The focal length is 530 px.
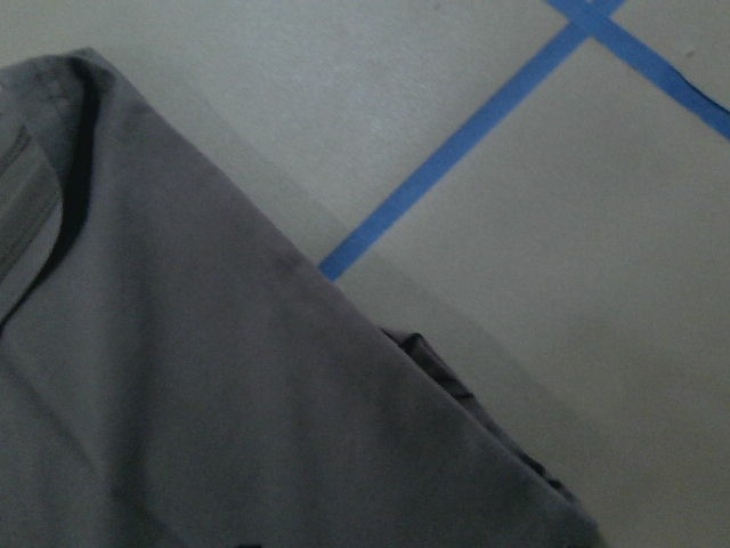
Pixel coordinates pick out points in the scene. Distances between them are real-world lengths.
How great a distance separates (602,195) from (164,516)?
0.21 metres

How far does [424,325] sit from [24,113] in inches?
8.55

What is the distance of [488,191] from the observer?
0.21 m

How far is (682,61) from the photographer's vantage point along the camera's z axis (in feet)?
0.65

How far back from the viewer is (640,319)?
188mm

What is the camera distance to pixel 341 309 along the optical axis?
0.690ft

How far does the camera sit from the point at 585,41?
8.23 inches

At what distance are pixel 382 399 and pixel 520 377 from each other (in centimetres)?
5.2

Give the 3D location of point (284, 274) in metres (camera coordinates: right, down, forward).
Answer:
(-0.034, 0.001, 0.219)

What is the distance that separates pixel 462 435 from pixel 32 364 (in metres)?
0.19

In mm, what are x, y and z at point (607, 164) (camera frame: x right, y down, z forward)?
(91, -41, 200)

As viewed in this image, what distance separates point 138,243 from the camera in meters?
0.23

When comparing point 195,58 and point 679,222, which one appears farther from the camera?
point 195,58

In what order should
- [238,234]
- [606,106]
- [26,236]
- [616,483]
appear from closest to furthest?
1. [616,483]
2. [606,106]
3. [238,234]
4. [26,236]

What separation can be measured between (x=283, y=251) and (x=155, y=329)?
65 mm

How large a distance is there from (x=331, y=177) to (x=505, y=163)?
0.07 meters

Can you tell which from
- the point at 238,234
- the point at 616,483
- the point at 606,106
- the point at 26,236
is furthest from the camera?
the point at 26,236

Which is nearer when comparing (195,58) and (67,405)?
(67,405)

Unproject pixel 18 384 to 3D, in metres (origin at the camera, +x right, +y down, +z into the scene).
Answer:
(-0.158, 0.051, 0.239)

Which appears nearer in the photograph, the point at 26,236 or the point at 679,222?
the point at 679,222

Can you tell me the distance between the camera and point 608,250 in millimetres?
195

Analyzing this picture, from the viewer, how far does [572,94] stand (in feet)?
0.68

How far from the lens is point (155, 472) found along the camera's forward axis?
0.22 m
